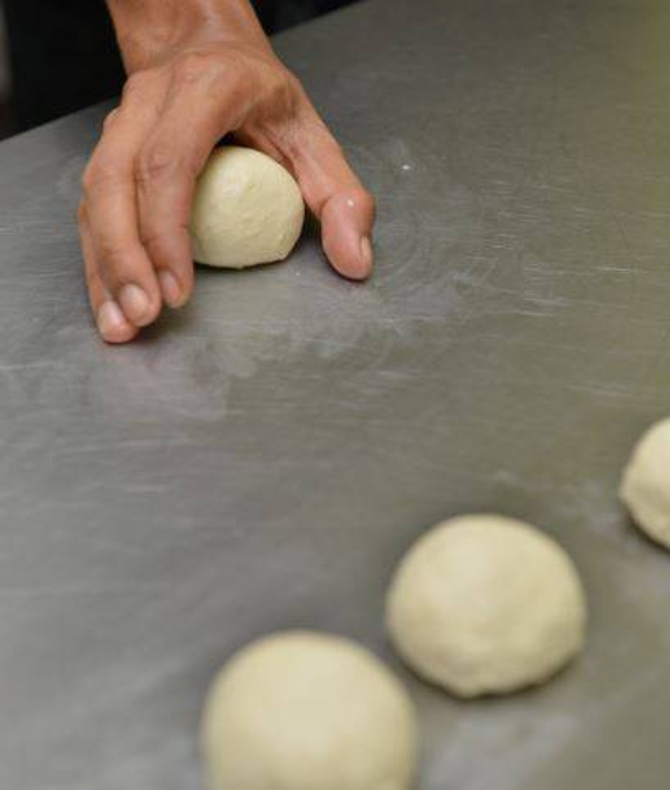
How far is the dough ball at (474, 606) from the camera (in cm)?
67.5
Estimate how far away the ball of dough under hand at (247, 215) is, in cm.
83.0
